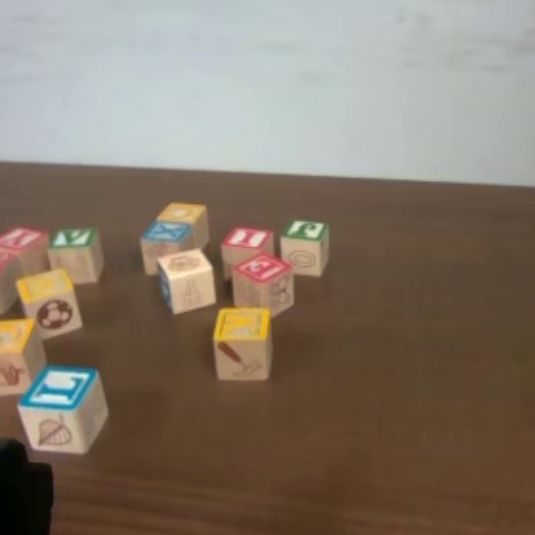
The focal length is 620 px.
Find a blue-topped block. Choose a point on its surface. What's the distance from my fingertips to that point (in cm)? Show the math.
Where the fingertips would meet: at (335, 480), depth ≈ 9.5 cm
Blue-topped block: at (64, 400), depth ≈ 30.6 cm
Ahead = object depth - fingertip depth = 30.6 - 9.5 = 21.1 cm
Right of the fingertips ≈ -13.5 cm
Down from the fingertips ≈ 3.9 cm
Total distance = √(ahead² + right² + down²) = √(21.1² + (-13.5)² + 3.9²) = 25.4 cm
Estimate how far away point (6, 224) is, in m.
0.53
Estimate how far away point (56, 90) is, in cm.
61.7
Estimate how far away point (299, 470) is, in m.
0.31
